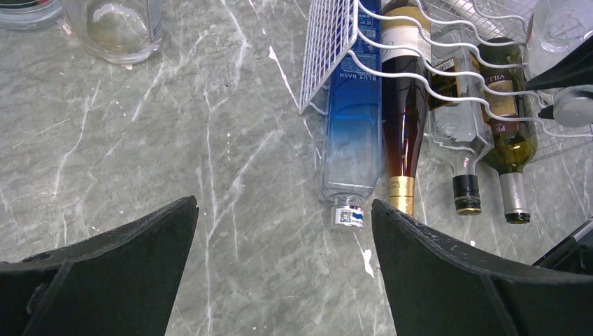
The answer for where the racked blue bottle at pixel (351,171) is vertically in the image relative to the wine bottle at pixel (404,94) is down.
The direction the wine bottle at pixel (404,94) must move sideways to be horizontally centred in the image is left.
Direction to move the gripper sideways, away from the racked blue bottle at pixel (351,171): left.
